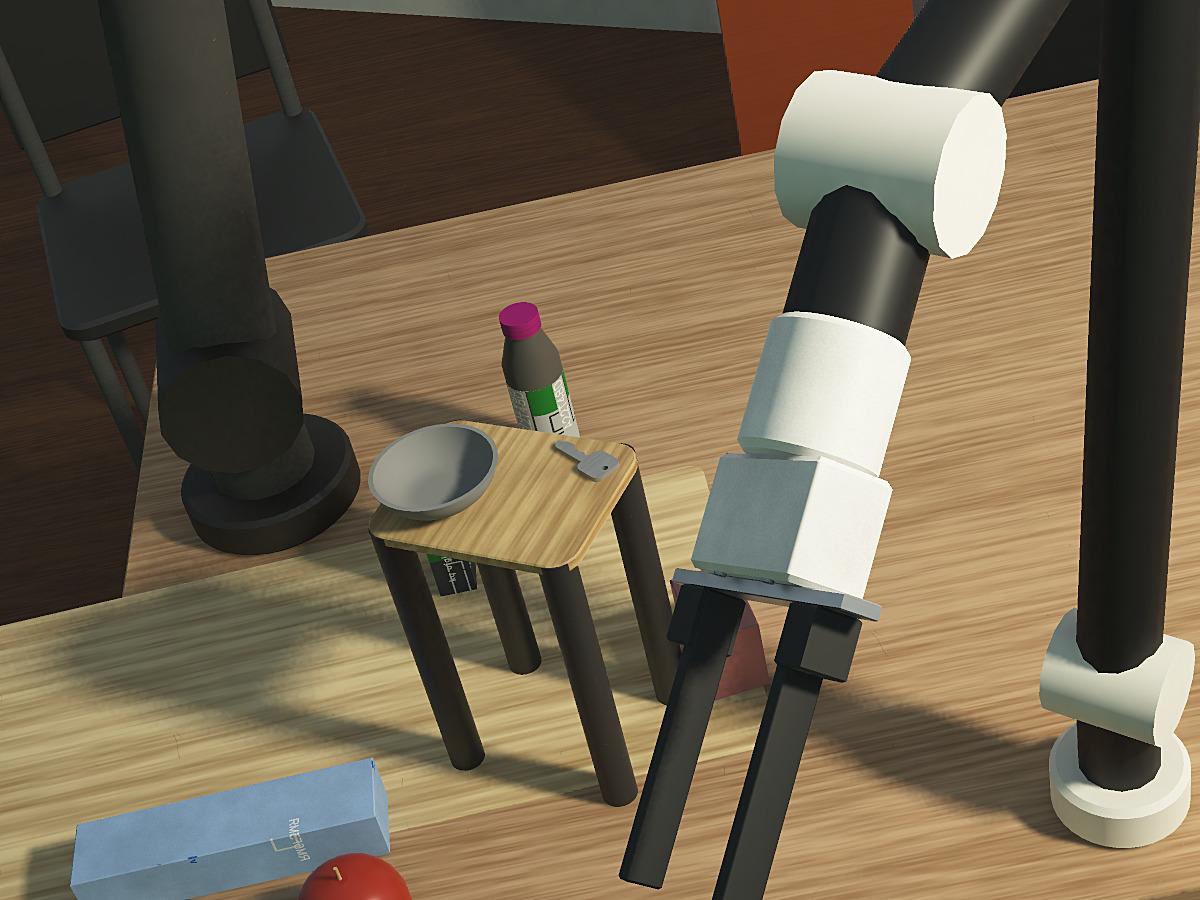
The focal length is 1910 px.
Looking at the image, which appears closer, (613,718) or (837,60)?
(613,718)

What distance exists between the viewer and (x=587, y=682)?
1.158m

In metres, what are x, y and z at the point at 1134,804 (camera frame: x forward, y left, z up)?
(1.116, -0.312, -0.207)

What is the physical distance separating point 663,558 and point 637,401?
0.631 ft

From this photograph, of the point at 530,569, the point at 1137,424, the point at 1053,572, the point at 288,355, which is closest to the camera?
the point at 1137,424

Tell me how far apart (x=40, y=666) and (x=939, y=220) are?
0.948 meters

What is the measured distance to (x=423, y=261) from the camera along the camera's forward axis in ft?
5.822

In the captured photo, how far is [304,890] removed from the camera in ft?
3.784

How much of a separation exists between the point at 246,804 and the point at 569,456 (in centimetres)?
31.7

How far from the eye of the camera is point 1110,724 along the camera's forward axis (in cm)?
107.9

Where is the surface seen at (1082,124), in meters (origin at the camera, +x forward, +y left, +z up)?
(1.743, -0.440, 0.297)

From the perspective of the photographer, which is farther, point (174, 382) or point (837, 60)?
point (837, 60)

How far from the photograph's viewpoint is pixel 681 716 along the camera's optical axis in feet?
2.413

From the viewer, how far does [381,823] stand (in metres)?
1.229

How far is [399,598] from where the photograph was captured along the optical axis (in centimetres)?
117.9

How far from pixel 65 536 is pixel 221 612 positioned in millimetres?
1628

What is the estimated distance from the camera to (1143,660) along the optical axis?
1062 millimetres
